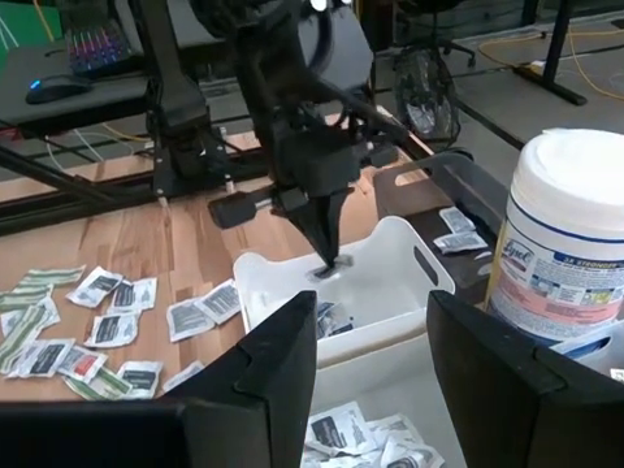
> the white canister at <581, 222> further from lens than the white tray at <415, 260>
No
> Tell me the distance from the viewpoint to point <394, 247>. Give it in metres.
Around 0.478 metres
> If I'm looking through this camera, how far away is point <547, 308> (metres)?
Around 0.319 metres
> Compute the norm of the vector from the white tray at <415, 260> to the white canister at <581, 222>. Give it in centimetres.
Around 20.2 centimetres
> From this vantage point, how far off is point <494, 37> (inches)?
Around 146.6 inches
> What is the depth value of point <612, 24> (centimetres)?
Around 376.5 centimetres
